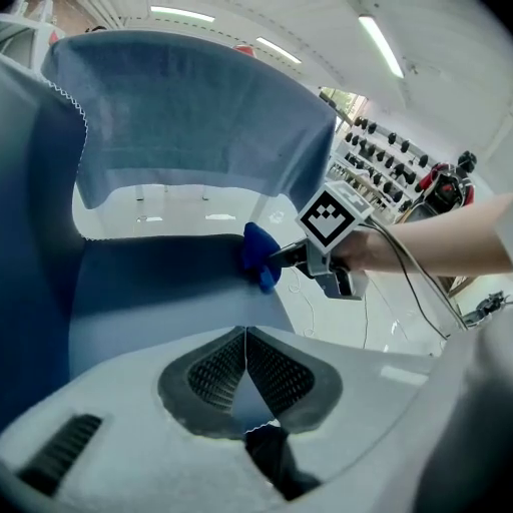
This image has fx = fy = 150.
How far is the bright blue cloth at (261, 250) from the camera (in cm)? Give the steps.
Physical span ≈ 12.9 cm
Opposite edges: (261, 227), (261, 289)
Span in the image = 289 − 227 = 62 px
Distance from the camera = focal length × physical span / span in the image = 150 × 12.9 / 62 = 31.2 cm
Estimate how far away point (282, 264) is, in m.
0.270
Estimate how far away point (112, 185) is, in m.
0.239
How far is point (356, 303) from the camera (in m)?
0.972
